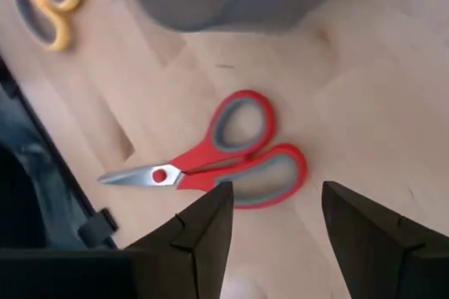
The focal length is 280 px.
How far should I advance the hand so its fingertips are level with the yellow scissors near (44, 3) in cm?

approx. 17.0 centimetres

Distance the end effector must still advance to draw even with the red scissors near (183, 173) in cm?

approx. 9.9 centimetres

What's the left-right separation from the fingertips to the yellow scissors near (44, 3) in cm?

18.8 centimetres left

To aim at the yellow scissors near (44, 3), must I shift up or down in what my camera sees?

up

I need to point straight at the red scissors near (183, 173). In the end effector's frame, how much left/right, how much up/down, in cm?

6.2 centimetres left and 4.1 centimetres down

